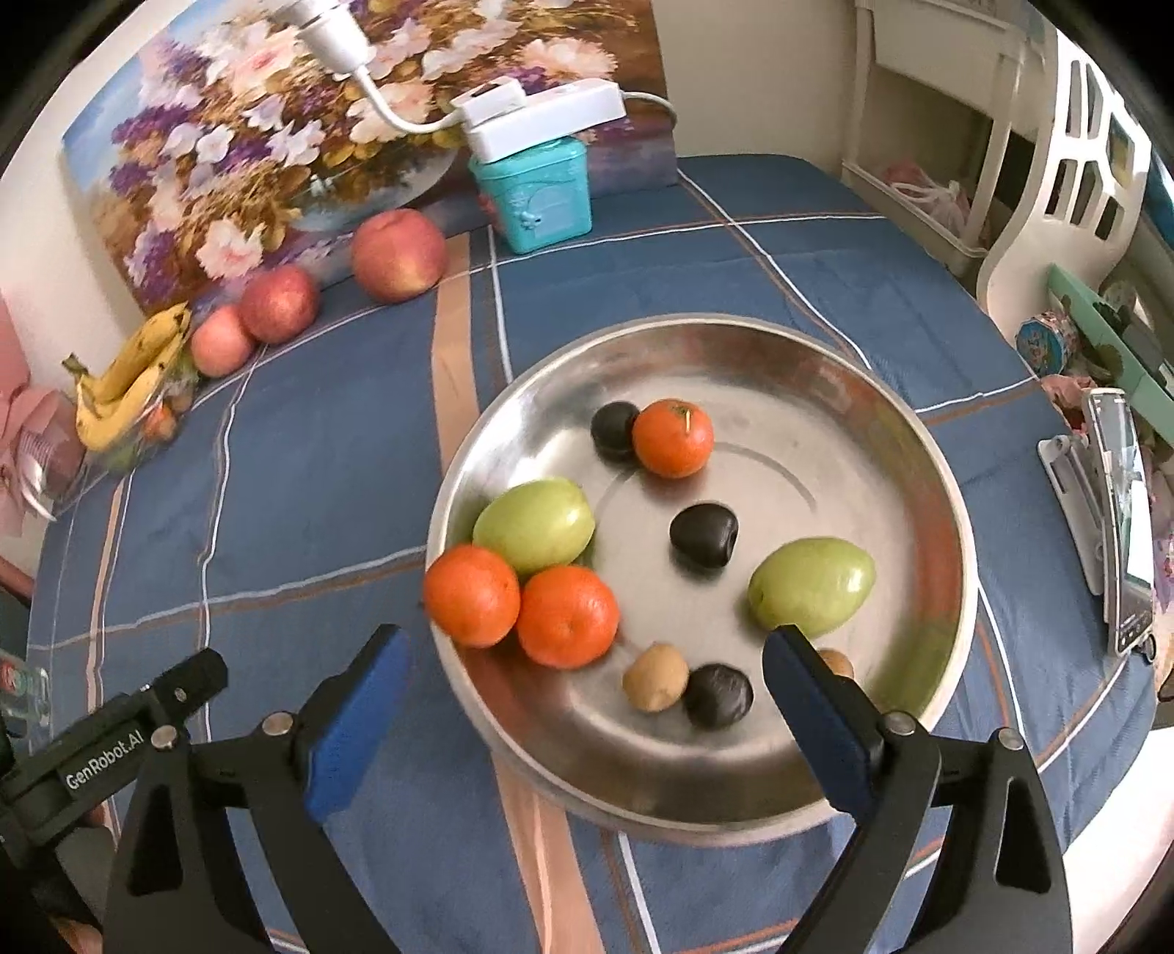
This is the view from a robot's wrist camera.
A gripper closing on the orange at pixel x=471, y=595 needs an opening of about 3.5 cm.
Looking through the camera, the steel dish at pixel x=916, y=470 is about 16.7 cm away.
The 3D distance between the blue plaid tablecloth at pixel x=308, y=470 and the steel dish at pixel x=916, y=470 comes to 33.7 cm.
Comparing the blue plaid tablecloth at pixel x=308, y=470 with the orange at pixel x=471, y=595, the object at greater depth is the blue plaid tablecloth.
